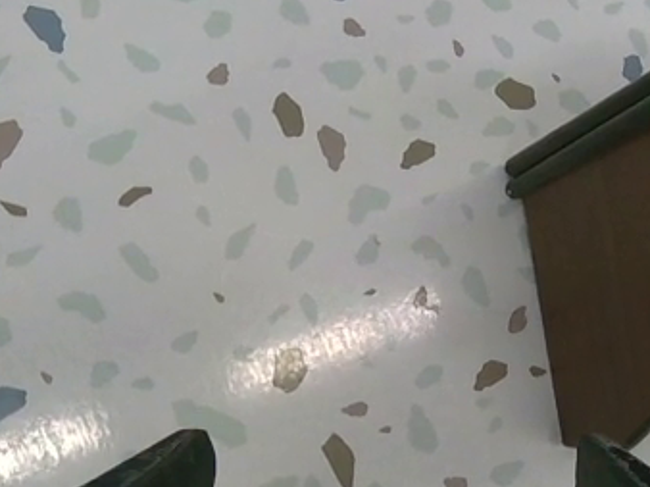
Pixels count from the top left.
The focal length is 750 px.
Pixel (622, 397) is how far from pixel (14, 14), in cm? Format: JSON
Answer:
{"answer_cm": 29.2}
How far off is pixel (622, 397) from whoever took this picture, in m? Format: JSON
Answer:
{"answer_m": 0.280}
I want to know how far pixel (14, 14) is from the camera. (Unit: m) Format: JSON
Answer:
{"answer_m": 0.337}
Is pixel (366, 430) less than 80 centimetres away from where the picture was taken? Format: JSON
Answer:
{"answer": true}
